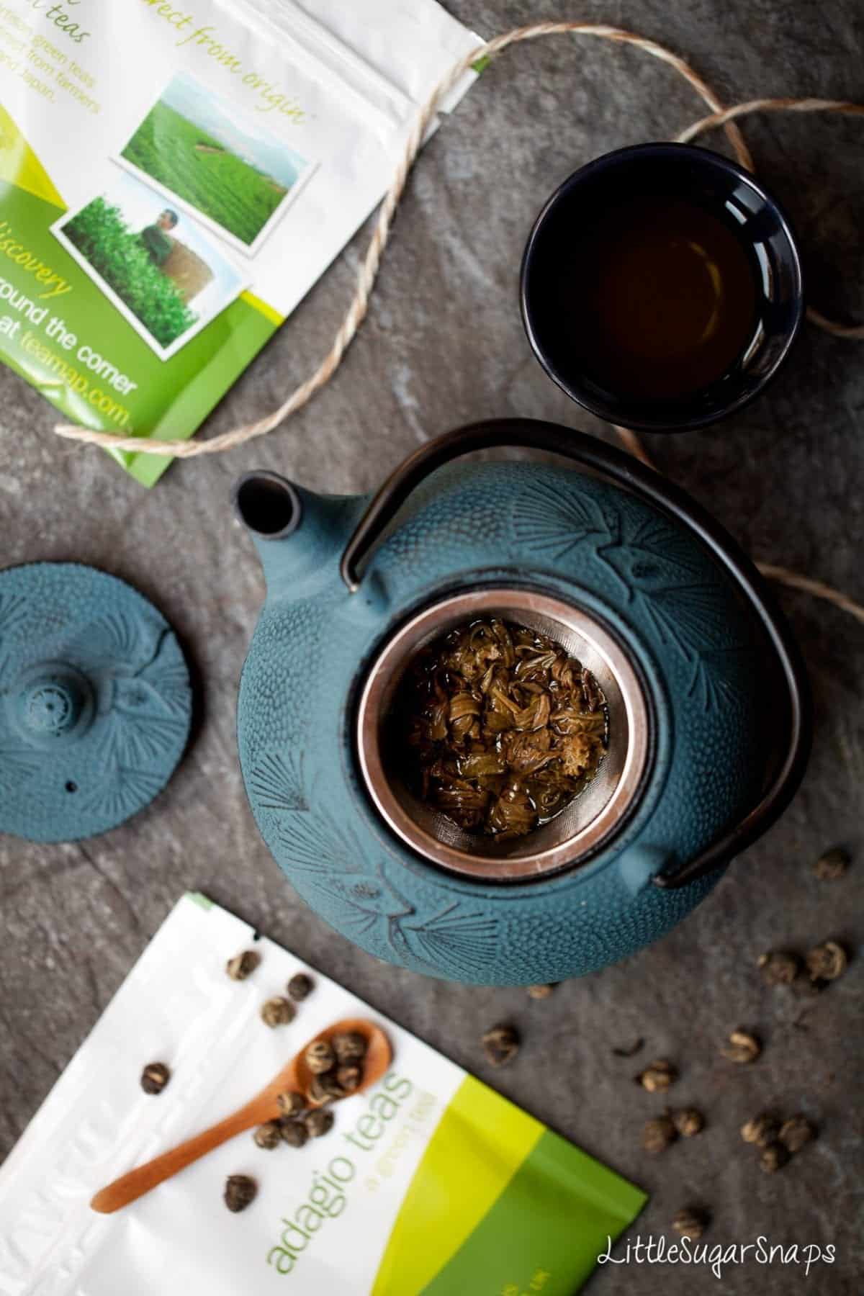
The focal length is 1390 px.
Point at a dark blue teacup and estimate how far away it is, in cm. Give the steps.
Location: (661, 286)
Opposite edges: (656, 144), (669, 429)
Apparent size = √((669 - 656)² + (429 - 144)²) = 285 px
Actual size ≈ 8.5 cm
Depth = focal length · actual size / apparent size = 1390 · 8.5 / 285 = 41.5 cm
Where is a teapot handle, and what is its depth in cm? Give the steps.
Location: (674, 508)
Opposite edges: (456, 430), (806, 761)
Apparent size = √((806 - 456)² + (761 - 430)²) = 482 px
Actual size ≈ 11.5 cm
Depth = focal length · actual size / apparent size = 1390 · 11.5 / 482 = 33.2 cm
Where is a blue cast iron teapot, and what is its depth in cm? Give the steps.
Location: (569, 591)
Opposite edges: (258, 626), (794, 785)
Apparent size = √((794 - 258)² + (785 - 626)²) = 559 px
Actual size ≈ 13.7 cm
Depth = focal length · actual size / apparent size = 1390 · 13.7 / 559 = 34.1 cm
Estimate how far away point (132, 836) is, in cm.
45.6
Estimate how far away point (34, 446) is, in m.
0.451
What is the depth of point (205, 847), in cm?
45.6
